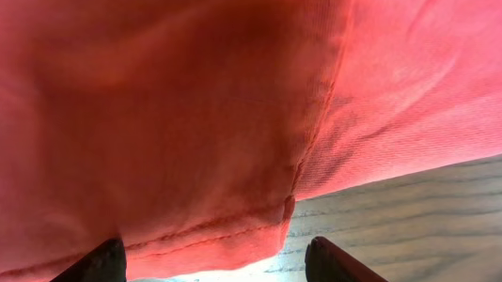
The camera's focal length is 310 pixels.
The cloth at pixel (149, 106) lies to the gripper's left.
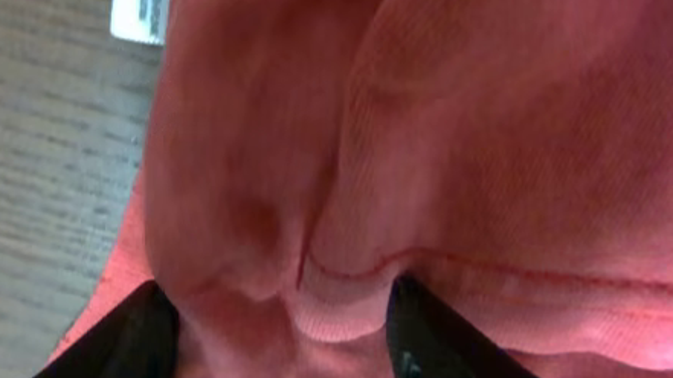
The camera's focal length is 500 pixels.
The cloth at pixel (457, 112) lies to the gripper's right.
